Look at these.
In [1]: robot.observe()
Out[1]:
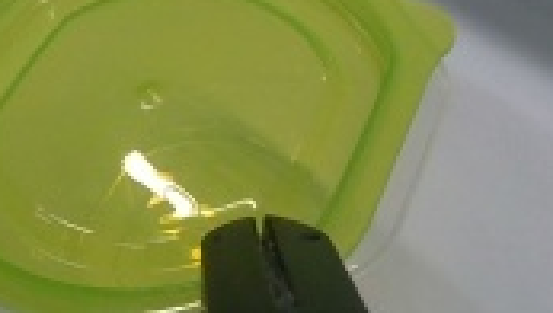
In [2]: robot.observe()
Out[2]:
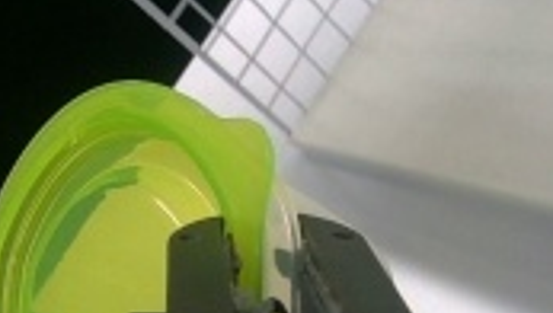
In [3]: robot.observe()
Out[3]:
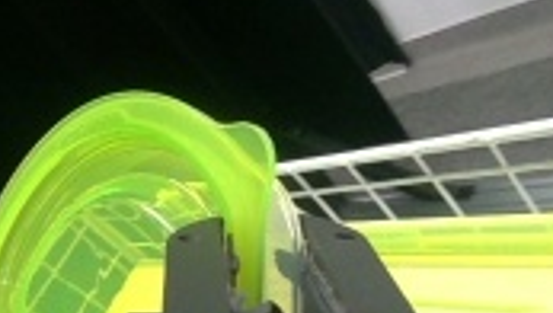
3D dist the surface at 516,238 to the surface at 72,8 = 120.4 cm
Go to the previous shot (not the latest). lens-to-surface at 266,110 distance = 44.6 cm
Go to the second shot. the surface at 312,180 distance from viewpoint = 39.6 cm
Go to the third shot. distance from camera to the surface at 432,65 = 191.5 cm
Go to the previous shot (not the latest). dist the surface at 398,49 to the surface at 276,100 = 10.3 cm
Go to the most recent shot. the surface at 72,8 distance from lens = 126.1 cm
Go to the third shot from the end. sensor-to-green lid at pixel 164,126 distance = 18.0 cm
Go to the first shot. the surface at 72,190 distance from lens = 17.0 cm
